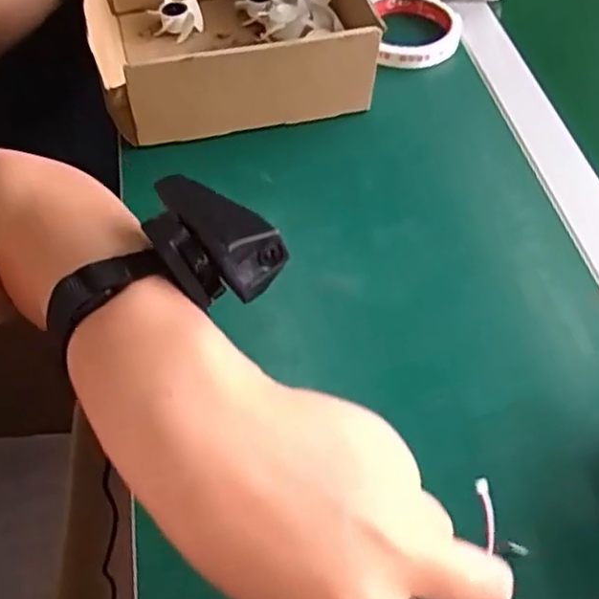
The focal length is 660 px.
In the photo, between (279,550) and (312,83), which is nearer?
(279,550)

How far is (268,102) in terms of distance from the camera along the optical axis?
48.4 cm

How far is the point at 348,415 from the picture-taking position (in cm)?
23.8

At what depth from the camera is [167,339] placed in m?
0.237

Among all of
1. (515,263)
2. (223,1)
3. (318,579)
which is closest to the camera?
(318,579)

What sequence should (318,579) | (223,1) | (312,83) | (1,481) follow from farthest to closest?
(1,481)
(223,1)
(312,83)
(318,579)

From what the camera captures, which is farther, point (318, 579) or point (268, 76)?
point (268, 76)

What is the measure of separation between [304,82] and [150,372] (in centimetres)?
31.5

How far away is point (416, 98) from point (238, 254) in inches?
12.95

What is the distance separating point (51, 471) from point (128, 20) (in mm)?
760

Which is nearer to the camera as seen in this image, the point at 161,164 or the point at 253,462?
the point at 253,462

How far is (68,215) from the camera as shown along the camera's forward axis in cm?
31.4

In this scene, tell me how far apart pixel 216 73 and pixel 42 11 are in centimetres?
31.6

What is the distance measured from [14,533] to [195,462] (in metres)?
0.961

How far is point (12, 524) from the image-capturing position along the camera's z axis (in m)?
1.021

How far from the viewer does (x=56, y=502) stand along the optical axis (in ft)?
3.422

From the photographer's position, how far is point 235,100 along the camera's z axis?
0.476 metres

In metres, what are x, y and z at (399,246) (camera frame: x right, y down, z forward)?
(0.066, -0.035, 0.438)

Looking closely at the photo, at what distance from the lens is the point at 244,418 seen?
8.72 inches

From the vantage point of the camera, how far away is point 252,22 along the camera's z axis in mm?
583

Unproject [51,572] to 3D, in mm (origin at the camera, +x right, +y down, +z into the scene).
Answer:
(-386, 425, 997)

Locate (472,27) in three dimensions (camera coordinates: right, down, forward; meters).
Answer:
(0.150, -0.237, 0.586)

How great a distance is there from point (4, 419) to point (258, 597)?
3.353 ft
